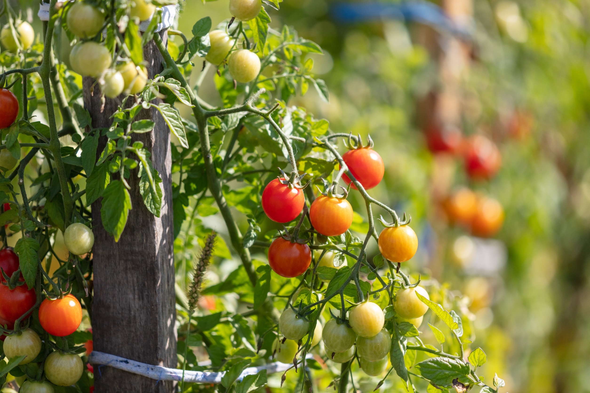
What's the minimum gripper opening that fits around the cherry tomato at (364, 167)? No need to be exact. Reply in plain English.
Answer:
About 3 cm, judging by the image.
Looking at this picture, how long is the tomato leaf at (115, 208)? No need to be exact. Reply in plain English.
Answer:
Maybe 4 cm.
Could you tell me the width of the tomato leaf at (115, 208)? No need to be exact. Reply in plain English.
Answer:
My estimate is 2 cm.
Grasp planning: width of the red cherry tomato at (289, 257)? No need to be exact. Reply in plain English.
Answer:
I'd say 3 cm.
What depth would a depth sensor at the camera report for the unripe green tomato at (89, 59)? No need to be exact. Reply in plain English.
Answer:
About 38 cm.
